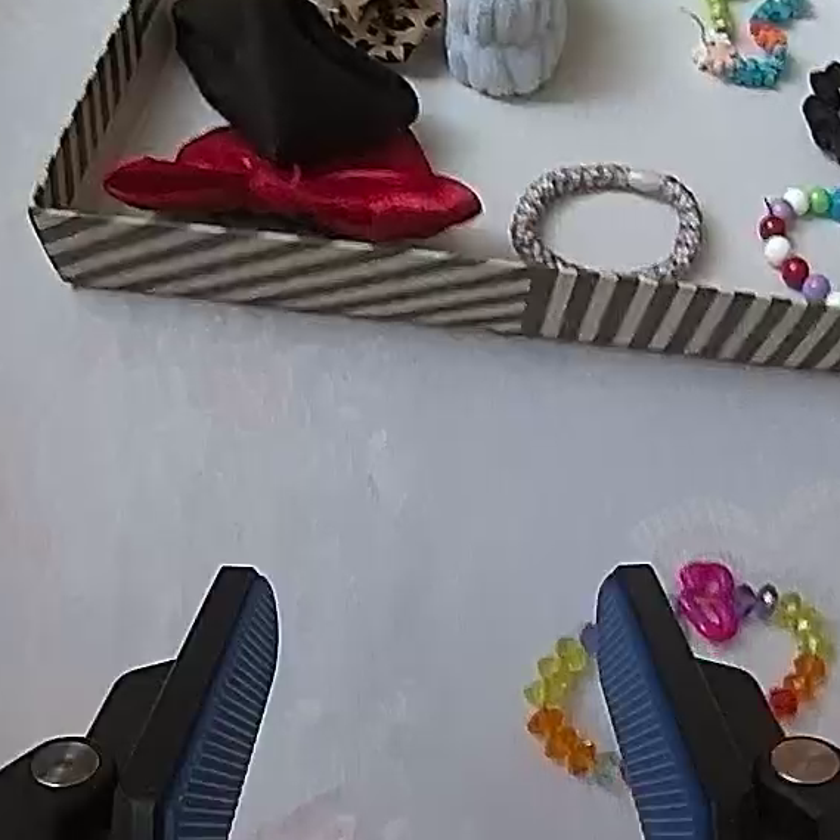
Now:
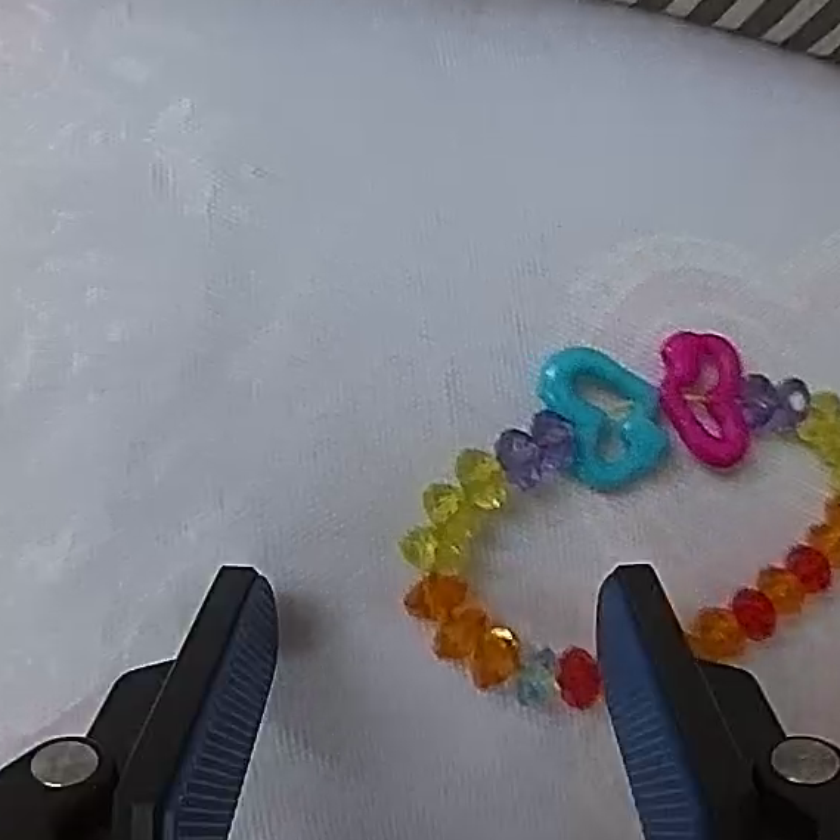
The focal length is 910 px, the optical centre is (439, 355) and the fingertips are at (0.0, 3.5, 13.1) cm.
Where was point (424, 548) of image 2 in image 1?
[537, 694]
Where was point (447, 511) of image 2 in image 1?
[551, 672]
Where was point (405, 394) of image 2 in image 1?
[526, 609]
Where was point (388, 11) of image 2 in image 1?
[506, 371]
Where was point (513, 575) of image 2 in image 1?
[592, 708]
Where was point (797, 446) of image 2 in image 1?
[773, 626]
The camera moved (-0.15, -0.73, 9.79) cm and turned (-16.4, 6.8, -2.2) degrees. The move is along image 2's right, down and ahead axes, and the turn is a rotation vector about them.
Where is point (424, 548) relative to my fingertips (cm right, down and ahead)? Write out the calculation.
Match in image 1: (537, 694)
Lens distortion: too large to triangulate
Estimated depth: about 13.1 cm
Right of the camera = (x - centre x) * depth / focal length = (424 - 439) * 13.1 / 910 = -0.2 cm
Down from the camera = (y - centre y) * depth / focal length = (548 - 355) * 13.1 / 910 = 2.8 cm
Offset = (right, down, depth) - fingertips = (-0.2, 2.8, 13.1) - (0.0, 3.5, 13.1) = (-0.2, -0.7, 0.0) cm
Between the fingers? yes
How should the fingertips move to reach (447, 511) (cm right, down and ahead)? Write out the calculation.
Match in image 1: (551, 672)
Lens distortion: too large to triangulate
Estimated depth: about 13.1 cm
Right of the camera = (x - centre x) * depth / focal length = (447 - 439) * 13.1 / 910 = 0.1 cm
Down from the camera = (y - centre y) * depth / focal length = (511 - 355) * 13.1 / 910 = 2.2 cm
Offset = (right, down, depth) - fingertips = (0.1, 2.2, 13.1) - (0.0, 3.5, 13.1) = (0.1, -1.3, 0.0) cm
Between the fingers? maybe
